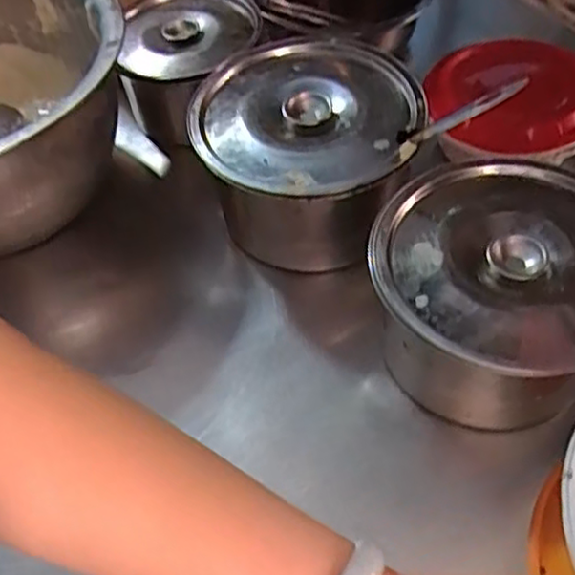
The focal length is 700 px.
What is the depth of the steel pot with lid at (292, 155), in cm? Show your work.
Edge pixels: (187, 124), (426, 124)
Actual size ≈ 21.1 cm
Size in pixels = 426 - 187 = 239 px
Depth = focal length * actual size / size in pixels = 700 * 21.1 / 239 = 61.8 cm
